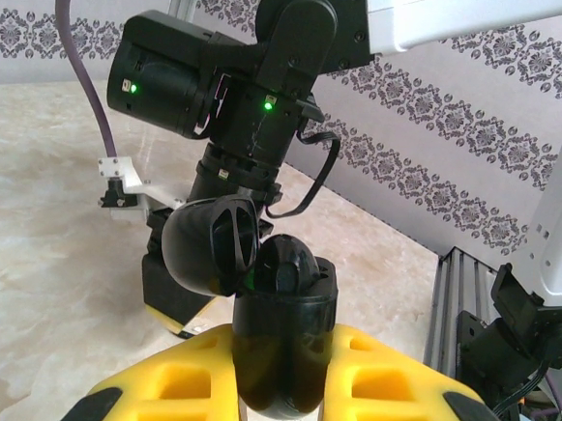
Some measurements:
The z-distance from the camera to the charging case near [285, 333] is 7 cm.
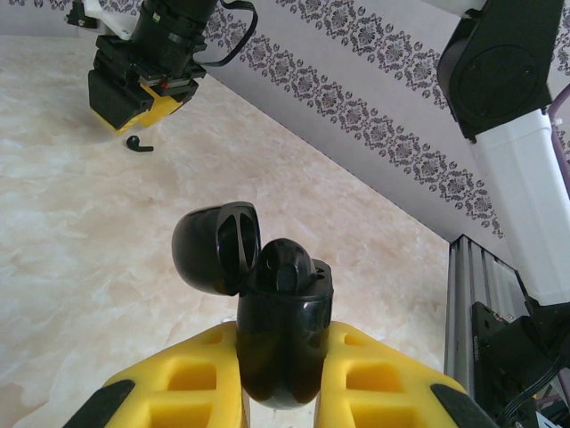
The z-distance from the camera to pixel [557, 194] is 29 cm.
